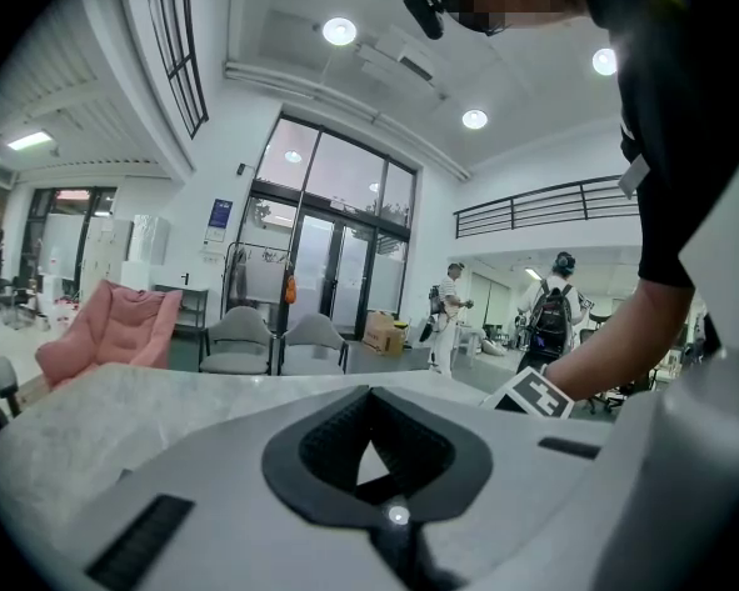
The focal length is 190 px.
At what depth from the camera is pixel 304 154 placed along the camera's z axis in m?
3.118

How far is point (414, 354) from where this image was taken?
3.900 metres

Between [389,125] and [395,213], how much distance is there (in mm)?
2018

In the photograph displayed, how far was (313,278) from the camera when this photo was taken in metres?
3.543

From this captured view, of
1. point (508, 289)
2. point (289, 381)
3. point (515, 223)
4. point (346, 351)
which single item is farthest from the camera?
point (508, 289)

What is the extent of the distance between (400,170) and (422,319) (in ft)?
12.618

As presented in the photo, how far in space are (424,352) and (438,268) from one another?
7.173ft

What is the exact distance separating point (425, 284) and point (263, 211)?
3848 millimetres

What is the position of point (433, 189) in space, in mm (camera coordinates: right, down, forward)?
(1658, -2775, 4399)

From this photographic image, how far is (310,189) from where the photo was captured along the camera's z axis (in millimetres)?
3284

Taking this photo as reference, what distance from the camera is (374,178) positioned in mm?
3939

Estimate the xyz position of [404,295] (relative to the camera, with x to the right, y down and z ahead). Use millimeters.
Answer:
(842, -2, 4489)

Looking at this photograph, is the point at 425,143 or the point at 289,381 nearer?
the point at 289,381

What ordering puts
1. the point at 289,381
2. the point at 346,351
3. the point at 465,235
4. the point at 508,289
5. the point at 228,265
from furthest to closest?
the point at 508,289, the point at 465,235, the point at 228,265, the point at 346,351, the point at 289,381

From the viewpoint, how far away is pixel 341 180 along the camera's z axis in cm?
357.1

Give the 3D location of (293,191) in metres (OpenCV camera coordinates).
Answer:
(-1.408, -1.921, 3.093)

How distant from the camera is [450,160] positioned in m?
4.011

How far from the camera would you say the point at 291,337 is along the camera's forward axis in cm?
141.0

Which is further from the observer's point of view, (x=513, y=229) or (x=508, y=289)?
(x=508, y=289)

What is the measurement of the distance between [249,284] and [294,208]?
63.01 inches

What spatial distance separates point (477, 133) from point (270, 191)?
4.860m

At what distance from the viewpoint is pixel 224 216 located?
95.48 inches

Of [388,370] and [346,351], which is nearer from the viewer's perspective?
[346,351]
